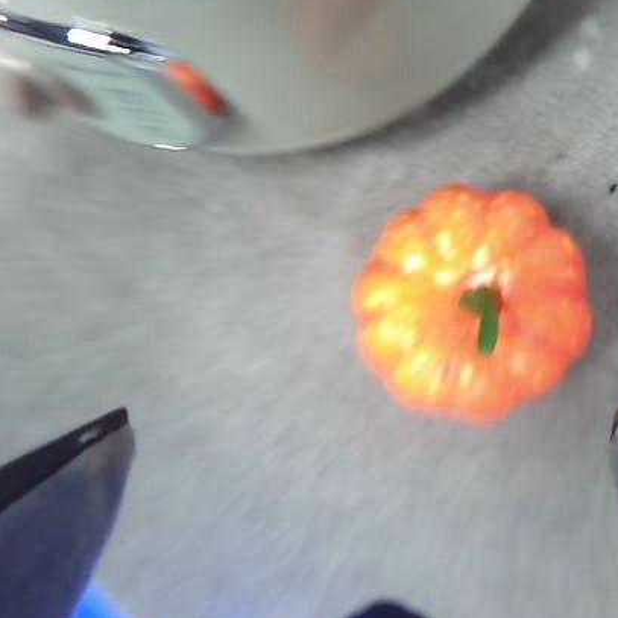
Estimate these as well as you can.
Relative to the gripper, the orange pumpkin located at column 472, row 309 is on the right.
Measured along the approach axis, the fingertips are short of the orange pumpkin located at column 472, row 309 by eighty-nine millimetres.
